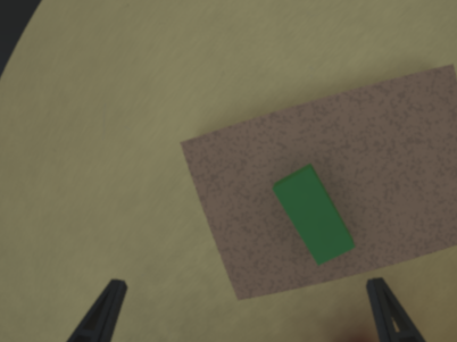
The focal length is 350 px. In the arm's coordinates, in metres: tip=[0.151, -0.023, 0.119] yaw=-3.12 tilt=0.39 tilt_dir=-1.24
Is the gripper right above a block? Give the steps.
Block: at (314, 214)
Going straight down, the gripper lands at: (272, 208)
Gap right in the picture ≈ 0.026 m
Gap up in the picture ≈ 0.001 m
Picture right, in the arm's axes = (cos(yaw), sin(yaw)) = (cos(-3.12), sin(-3.12)) = (-1.000, -0.022)
Picture up, in the arm's axes = (-sin(yaw), cos(yaw)) = (0.022, -1.000)
Move = gap right * picture right + gap up * picture up = 0.026 * (-1.000, -0.022) + 0.001 * (0.022, -1.000) = (-0.026, -0.002) m
Goal = tip + move = (0.151, -0.023) + (-0.026, -0.002) = (0.125, -0.025) m
Distance to move = sqrt((-0.026)^2 + (-0.002)^2) = 0.026 m
Lined up (within 0.02 m)? 0.026 >= 0.02, so no
